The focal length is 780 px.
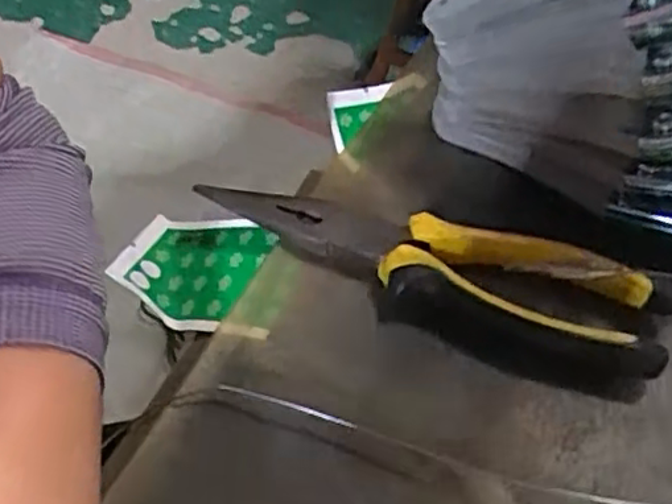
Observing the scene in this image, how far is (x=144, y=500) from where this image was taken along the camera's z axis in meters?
0.264

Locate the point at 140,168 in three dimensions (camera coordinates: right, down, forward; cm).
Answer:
(-32.8, -14.1, 129.6)

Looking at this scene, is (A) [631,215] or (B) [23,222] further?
(A) [631,215]

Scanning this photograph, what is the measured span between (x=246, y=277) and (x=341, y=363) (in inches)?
2.25

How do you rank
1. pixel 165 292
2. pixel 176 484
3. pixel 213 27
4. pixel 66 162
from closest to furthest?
pixel 176 484
pixel 66 162
pixel 165 292
pixel 213 27

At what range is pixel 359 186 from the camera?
338 mm

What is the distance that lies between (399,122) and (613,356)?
142 mm

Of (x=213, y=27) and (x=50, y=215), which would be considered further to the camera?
(x=213, y=27)

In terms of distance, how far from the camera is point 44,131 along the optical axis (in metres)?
0.296

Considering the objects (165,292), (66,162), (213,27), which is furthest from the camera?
(213,27)

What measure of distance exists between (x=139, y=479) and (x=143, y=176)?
106.8 centimetres

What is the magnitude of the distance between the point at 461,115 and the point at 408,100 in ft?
0.144

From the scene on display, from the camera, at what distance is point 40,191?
0.926 feet

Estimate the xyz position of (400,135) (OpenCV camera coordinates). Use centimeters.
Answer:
(3.0, -5.5, 36.7)

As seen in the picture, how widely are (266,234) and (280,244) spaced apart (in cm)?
1.2

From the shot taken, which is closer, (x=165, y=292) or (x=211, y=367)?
(x=211, y=367)

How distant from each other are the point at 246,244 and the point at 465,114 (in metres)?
0.111

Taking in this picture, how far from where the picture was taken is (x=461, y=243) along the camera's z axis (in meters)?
0.310

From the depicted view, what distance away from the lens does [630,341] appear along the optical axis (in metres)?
0.287

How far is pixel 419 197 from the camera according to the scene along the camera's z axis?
332 mm

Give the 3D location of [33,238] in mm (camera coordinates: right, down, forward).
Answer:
(-107, -5, 271)

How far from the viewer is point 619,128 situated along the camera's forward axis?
297 mm

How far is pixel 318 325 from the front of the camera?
0.309m
